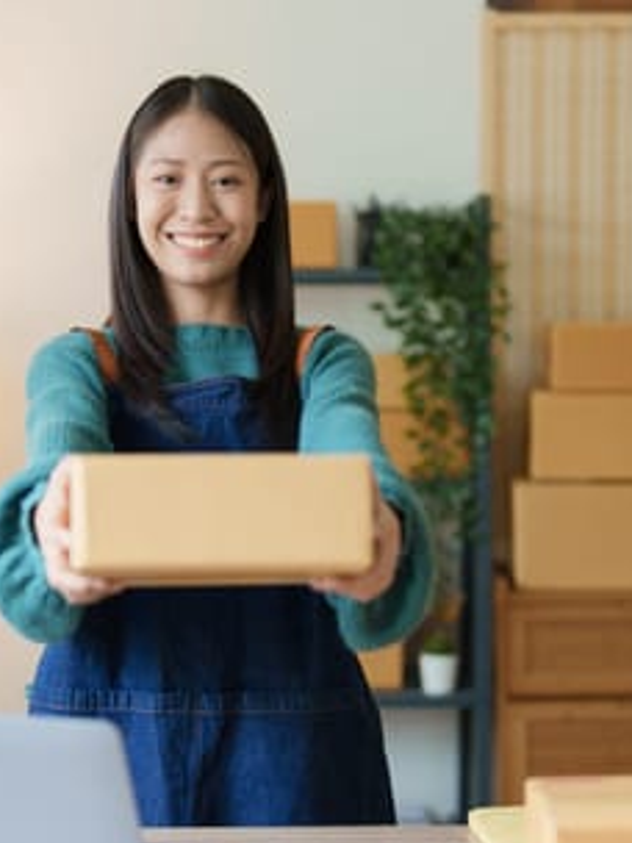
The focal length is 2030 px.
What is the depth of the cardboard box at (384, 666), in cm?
430.9
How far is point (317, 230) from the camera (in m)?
4.31
